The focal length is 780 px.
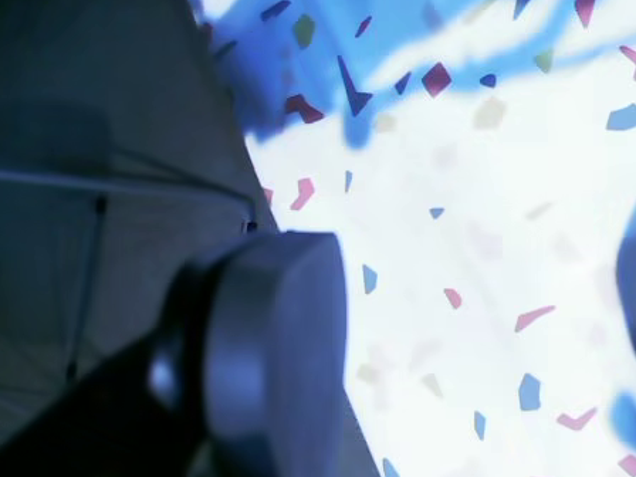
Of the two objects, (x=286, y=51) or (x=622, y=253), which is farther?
(x=286, y=51)

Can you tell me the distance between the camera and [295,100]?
1.067ft

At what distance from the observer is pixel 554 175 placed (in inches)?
9.41

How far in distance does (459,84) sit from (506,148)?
0.031 m

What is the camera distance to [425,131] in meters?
0.277

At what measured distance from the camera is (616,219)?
221mm

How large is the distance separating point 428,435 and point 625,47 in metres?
0.140

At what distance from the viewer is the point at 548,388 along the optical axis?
0.746 ft

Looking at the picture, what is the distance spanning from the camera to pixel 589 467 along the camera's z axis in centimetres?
21.4

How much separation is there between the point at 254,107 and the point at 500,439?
0.177 meters

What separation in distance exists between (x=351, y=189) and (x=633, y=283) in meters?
0.118

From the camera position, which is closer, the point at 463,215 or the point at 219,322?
the point at 219,322

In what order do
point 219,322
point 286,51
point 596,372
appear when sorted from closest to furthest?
point 219,322, point 596,372, point 286,51

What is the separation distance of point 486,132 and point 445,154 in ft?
0.058

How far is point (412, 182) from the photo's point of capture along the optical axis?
10.92 inches

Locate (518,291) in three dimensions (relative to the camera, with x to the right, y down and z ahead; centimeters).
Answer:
(6.4, 1.7, 24.0)

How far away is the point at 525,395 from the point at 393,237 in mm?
77

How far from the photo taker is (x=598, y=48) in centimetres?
23.4

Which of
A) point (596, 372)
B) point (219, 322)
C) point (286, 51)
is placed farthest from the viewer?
point (286, 51)

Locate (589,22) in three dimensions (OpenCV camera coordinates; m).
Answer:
(0.085, -0.069, 0.237)

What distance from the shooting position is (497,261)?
248 millimetres

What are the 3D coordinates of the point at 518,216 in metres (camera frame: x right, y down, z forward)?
(0.065, -0.007, 0.245)
